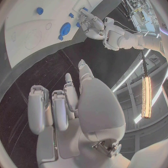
closer to camera: the surface at [115, 59] or the surface at [122, 101]? Answer: The surface at [115, 59].
Please report the distance between the lens and the surface at [68, 69]. No need to be exact. Answer: 90 centimetres.
The surface at [112, 53] — depth? No need to be exact. Answer: 99 centimetres.
Need depth of the surface at [83, 49] from the camera. No need to be exact. Answer: 92 centimetres.
how far is the surface at [112, 53] from the surface at [115, 59] in real life
No need to be exact. Answer: 13 centimetres.
